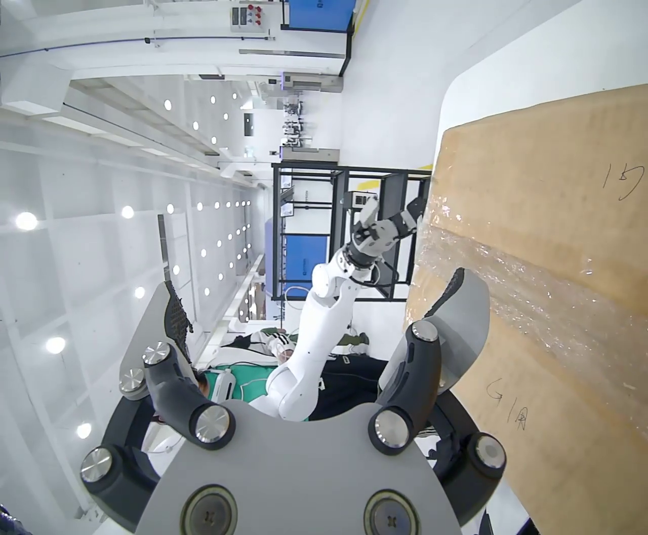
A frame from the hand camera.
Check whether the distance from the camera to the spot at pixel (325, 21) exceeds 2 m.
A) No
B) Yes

B)

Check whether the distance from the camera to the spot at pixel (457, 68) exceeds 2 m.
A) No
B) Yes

A)

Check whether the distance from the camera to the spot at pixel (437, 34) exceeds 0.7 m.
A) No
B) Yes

B)

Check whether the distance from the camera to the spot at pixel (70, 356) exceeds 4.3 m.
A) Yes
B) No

B)

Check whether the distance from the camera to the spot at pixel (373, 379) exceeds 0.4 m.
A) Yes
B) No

A)

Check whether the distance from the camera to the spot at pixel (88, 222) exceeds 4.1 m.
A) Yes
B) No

B)

